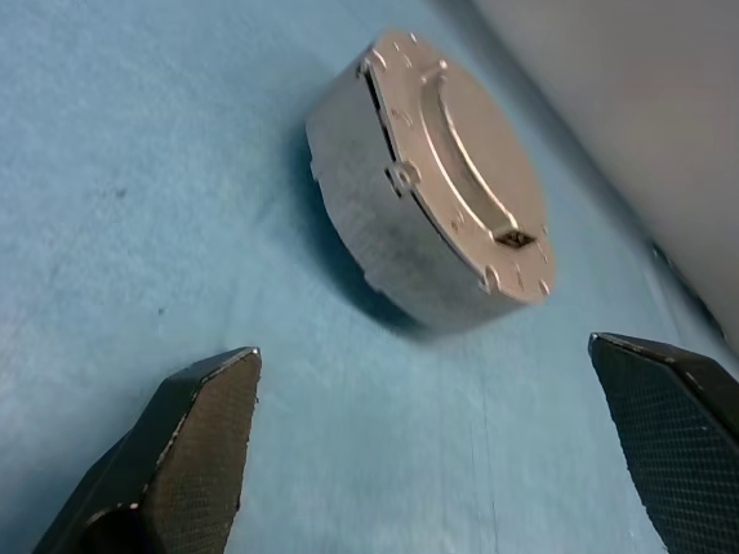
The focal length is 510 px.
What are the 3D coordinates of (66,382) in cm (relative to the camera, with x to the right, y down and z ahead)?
(-5.4, 1.9, 9.0)

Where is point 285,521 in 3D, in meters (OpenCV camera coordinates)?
(-0.018, 0.053, 0.109)

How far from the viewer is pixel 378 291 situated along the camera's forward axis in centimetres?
16.5

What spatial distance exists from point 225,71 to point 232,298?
7.5 cm

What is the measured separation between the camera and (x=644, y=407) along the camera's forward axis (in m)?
0.084

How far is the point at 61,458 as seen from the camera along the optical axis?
85 mm

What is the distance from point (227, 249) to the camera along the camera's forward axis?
4.99 inches

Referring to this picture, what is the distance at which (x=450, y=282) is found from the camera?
0.141m

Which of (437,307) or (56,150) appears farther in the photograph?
(437,307)

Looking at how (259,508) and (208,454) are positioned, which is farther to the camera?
(259,508)

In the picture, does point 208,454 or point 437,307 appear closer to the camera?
point 208,454

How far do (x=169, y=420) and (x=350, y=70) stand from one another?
114 millimetres

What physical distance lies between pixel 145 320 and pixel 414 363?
0.087m

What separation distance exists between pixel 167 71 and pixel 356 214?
0.209 feet

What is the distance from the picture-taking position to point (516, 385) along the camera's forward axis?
205 mm

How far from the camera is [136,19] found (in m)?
0.136

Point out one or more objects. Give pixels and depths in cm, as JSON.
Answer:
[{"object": "lid", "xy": [473, 188], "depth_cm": 14.5}]

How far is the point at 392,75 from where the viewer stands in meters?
0.145
